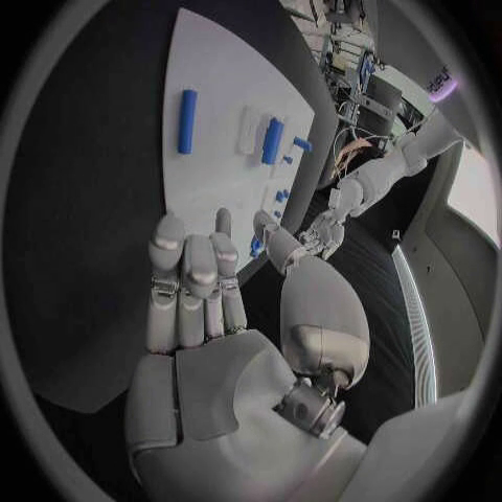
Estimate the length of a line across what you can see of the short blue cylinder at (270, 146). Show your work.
True size ≈ 5.9 cm
Edges: (266, 164), (277, 119)
Apparent size = √((277 - 266)² + (164 - 119)²) = 46 px
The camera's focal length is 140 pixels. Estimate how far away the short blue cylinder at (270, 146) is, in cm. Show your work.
Distance from the camera = focal length · true size / apparent size = 140 · 5.9 / 46 = 18.0 cm
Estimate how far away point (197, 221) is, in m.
0.19
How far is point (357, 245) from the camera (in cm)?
162.7
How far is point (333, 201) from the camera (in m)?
0.37
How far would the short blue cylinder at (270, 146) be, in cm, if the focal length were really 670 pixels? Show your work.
Distance from the camera = focal length · true size / apparent size = 670 · 5.9 / 46 = 85.9 cm
